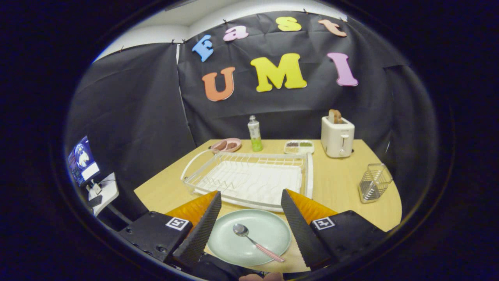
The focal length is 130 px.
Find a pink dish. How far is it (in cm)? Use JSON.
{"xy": [229, 147], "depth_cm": 75.9}
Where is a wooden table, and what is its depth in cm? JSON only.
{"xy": [339, 183], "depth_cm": 34.0}
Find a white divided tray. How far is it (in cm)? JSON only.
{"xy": [298, 146], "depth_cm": 66.5}
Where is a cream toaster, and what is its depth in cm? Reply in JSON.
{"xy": [337, 136], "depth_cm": 44.0}
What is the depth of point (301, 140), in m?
0.746
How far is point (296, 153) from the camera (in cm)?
59.4
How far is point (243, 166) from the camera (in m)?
0.535
